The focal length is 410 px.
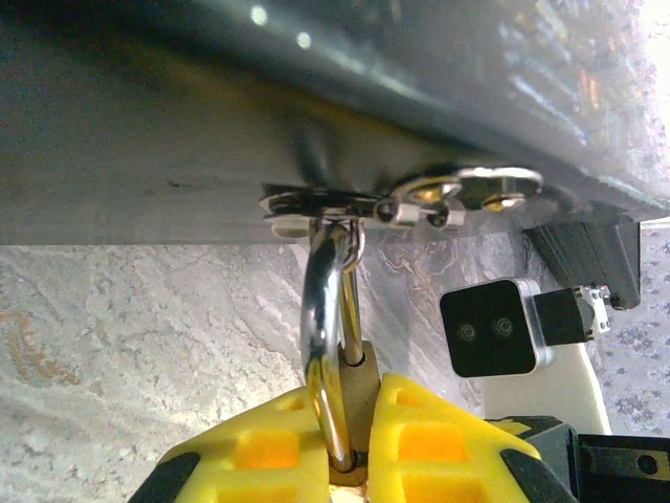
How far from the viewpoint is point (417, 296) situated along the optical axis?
0.233 meters

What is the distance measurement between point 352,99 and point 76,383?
0.325ft

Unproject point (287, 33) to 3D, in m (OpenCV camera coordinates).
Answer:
(-0.004, -0.019, 0.035)

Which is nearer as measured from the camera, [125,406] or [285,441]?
[285,441]

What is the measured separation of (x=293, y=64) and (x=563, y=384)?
0.162 metres

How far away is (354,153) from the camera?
0.053 metres

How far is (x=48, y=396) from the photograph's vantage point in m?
0.095

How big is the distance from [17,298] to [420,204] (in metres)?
0.090

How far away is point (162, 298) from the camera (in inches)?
4.61

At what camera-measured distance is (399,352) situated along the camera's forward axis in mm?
216

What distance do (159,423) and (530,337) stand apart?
131 mm

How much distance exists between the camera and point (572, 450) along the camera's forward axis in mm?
130

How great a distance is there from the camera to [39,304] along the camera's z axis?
9.4 cm

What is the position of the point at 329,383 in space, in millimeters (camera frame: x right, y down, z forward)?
(-1, 21, 67)

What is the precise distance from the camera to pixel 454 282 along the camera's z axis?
27.2 cm

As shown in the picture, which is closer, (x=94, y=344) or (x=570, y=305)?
(x=94, y=344)

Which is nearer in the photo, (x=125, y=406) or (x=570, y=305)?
(x=125, y=406)

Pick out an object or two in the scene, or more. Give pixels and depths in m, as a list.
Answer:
- small brass padlock (363,389): 0.083 m
